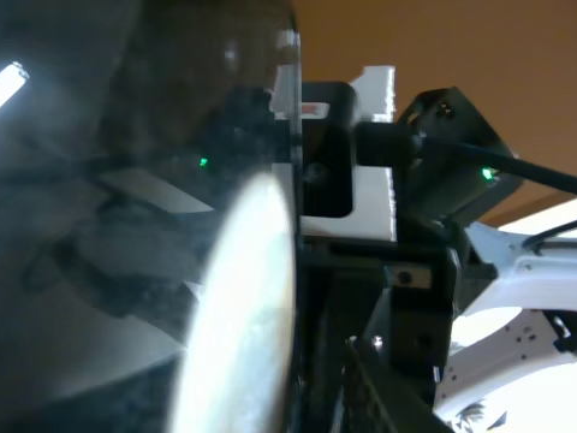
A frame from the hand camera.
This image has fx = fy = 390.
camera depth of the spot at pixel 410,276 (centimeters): 15.6
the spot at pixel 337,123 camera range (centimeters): 12.2
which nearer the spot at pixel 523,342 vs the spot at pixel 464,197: spot at pixel 464,197
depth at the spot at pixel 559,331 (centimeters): 38.5
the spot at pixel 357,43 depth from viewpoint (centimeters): 80.0
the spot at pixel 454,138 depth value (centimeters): 19.4
